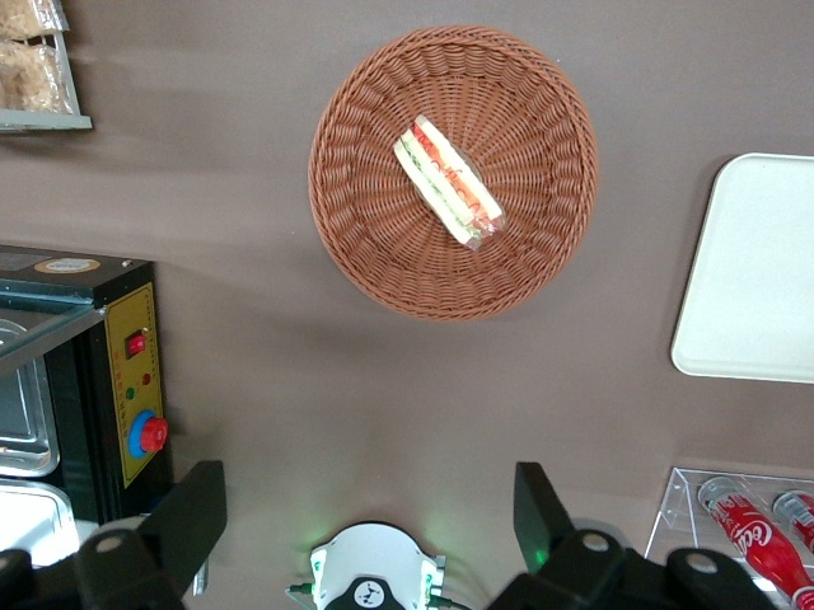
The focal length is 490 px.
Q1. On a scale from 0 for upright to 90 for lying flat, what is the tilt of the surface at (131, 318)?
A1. 1 degree.

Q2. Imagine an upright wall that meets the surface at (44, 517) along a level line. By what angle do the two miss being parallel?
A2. 87 degrees.

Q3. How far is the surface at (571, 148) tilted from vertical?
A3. 24 degrees.

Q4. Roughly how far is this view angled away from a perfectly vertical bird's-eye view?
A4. 19 degrees.

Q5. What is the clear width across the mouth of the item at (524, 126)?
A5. 27.2 centimetres.

